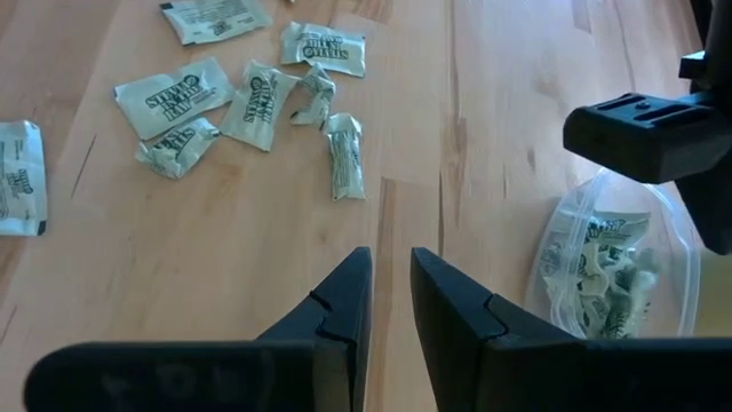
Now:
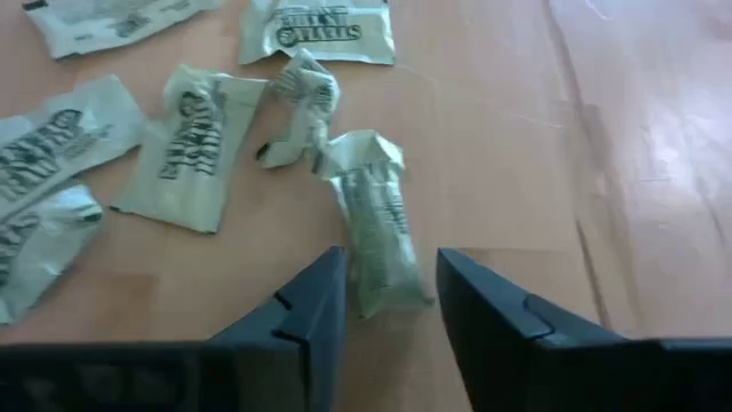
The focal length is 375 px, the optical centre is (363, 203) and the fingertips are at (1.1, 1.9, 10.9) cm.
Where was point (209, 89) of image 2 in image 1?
[269, 78]
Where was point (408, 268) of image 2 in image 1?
[358, 180]
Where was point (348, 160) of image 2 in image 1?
[336, 126]
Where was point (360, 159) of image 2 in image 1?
[342, 127]
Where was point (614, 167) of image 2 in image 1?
[466, 153]
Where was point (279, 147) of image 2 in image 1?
[303, 115]
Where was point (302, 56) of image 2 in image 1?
[318, 67]
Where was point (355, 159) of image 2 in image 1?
[339, 126]
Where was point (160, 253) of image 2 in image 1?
[243, 157]
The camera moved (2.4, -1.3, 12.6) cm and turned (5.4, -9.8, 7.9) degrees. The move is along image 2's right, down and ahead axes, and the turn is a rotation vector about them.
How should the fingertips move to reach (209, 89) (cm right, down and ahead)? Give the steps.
Match in image 1: (269, 78)
Lens distortion: small
With the camera's turn undone = (269, 78) rotated by (-5.4, 9.8, -7.9) degrees = (323, 128)
Disparity in x = 323 − 209 = 114 px
Pixels from centre = 323 − 363 = -40 px
Depth = (focal length × move right − pixels from centre × move ahead) ÷ disparity = (375 × 2.4 − (-40) × 12.6) ÷ 114 = (900 − (-504)) ÷ 114 = 1404 ÷ 114 = 12.3 cm
Right of the camera = (x − centre x) × depth ÷ focal length = (209 − 363) × 12.3 ÷ 375 = -5.1 cm
Down from the camera = (y − centre y) × depth ÷ focal length = (89 − 203) × 12.3 ÷ 375 = -3.7 cm
Offset = (right, down, depth) − fingertips = (-5.1, -3.7, 12.3) − (1.1, 1.9, 10.9) = (-6.2, -5.6, 1.4) cm
Is that point where the fingertips would close? no
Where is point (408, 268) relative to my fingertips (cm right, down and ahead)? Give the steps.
Match in image 1: (358, 180)
Lens distortion: small
With the camera's turn undone = (358, 180) rotated by (-5.4, 9.8, -7.9) degrees = (422, 212)
Disparity in y = 212 − 268 = -56 px
Pixels from centre = 212 − 203 = 9 px
Depth = (focal length × move down − pixels from centre × move ahead) ÷ disparity = (375 × (-1.3) − 9 × 12.6) ÷ (-56) = (-487.5 − 113.4) ÷ (-56) = -600.9 ÷ (-56) = 10.7 cm
Right of the camera = (x − centre x) × depth ÷ focal length = (408 − 363) × 10.7 ÷ 375 = 1.3 cm
Down from the camera = (y − centre y) × depth ÷ focal length = (268 − 203) × 10.7 ÷ 375 = 1.9 cm
Offset = (right, down, depth) − fingertips = (1.3, 1.9, 10.7) − (1.1, 1.9, 10.9) = (0.2, 0.0, -0.2) cm
Is that point where the fingertips would close? yes
